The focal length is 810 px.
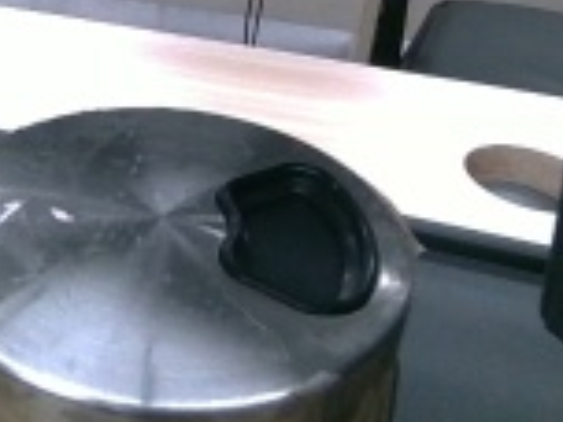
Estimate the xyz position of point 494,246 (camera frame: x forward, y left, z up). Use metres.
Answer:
(0.292, -0.068, -0.011)

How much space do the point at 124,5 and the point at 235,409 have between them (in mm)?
1635

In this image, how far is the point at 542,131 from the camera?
40.5 centimetres

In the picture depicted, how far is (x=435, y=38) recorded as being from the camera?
108.0cm

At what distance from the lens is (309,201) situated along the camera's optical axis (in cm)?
10.3

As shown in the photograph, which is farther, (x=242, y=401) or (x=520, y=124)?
(x=520, y=124)

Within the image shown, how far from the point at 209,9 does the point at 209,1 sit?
0.050 ft

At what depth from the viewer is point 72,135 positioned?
10.7cm

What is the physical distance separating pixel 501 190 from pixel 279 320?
0.301m

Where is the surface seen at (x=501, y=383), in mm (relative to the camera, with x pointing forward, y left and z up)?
(251, -59, -47)

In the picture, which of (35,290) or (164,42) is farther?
(164,42)

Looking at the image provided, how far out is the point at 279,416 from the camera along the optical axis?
0.077m

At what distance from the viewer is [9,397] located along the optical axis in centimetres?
7.4

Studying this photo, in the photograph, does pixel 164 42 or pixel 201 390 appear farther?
pixel 164 42

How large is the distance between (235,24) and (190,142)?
1545 millimetres

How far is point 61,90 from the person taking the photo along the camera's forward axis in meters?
0.375

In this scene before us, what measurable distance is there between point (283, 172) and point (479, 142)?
29.3 cm

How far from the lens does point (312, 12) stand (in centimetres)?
158.1

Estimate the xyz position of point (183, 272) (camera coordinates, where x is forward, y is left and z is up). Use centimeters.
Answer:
(8.8, 1.1, -0.7)

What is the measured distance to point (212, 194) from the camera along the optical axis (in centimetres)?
10.1
